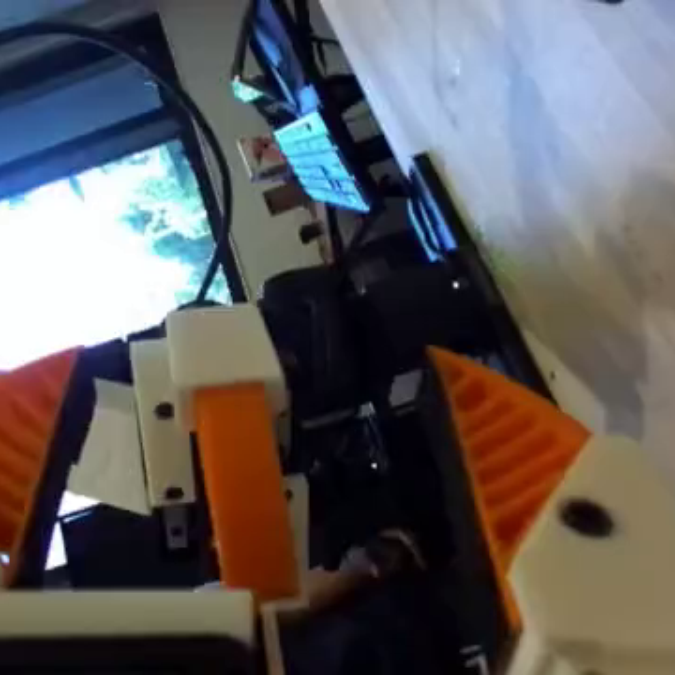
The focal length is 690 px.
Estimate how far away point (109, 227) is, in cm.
293.7
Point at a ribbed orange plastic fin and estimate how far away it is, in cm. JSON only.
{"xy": [524, 439], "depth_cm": 12.7}
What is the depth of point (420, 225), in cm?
48.2
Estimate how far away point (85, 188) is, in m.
2.911
